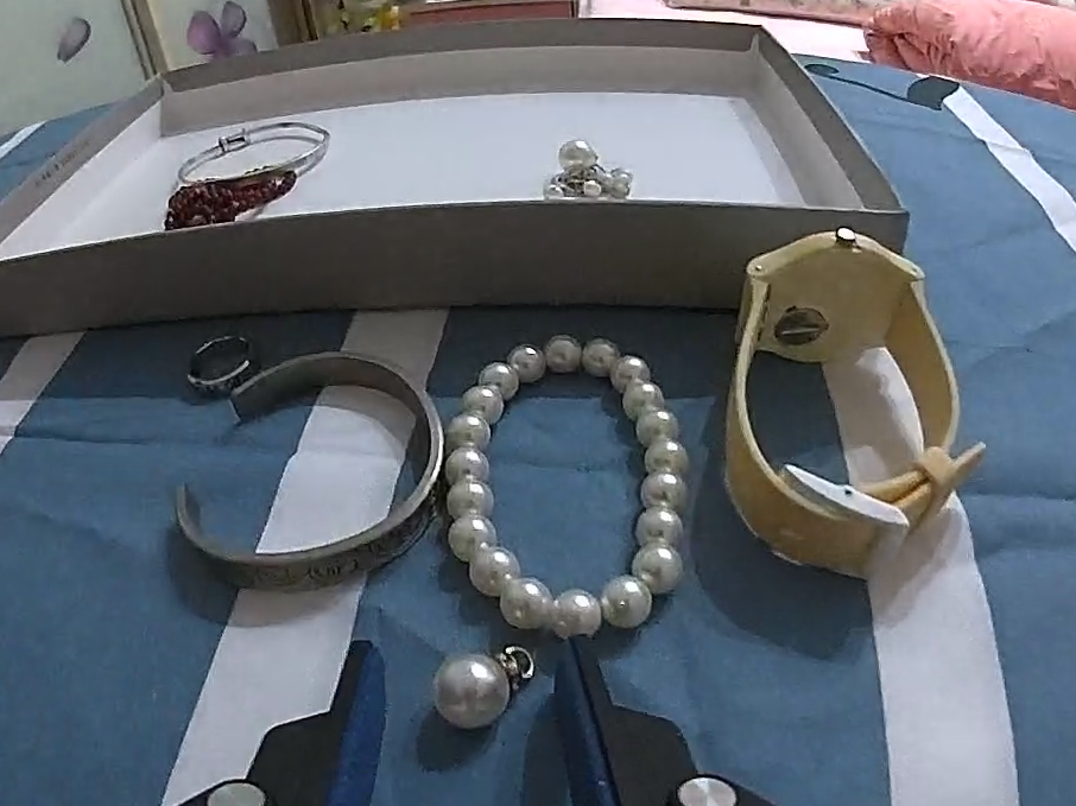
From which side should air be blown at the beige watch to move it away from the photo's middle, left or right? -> left
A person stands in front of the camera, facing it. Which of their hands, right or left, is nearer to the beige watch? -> left
